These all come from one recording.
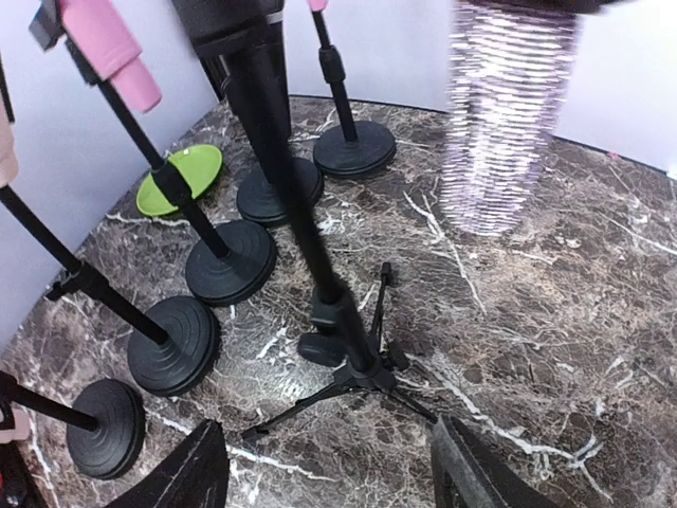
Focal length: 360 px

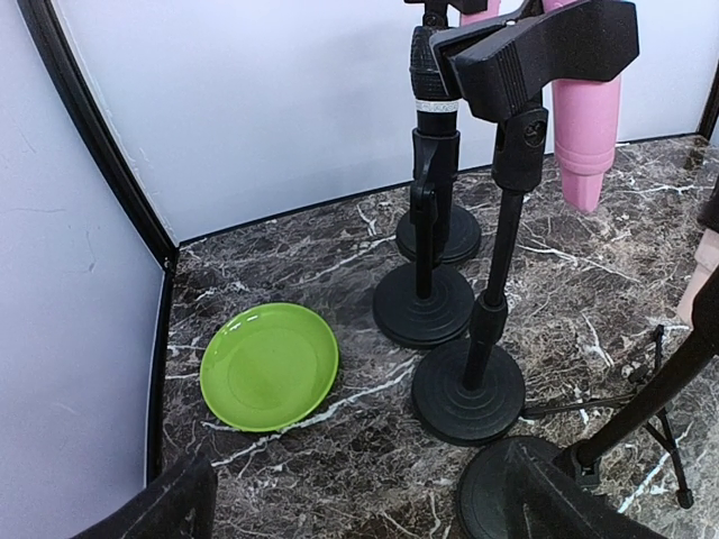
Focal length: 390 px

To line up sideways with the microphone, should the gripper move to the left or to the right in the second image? Right
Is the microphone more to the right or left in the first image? Left
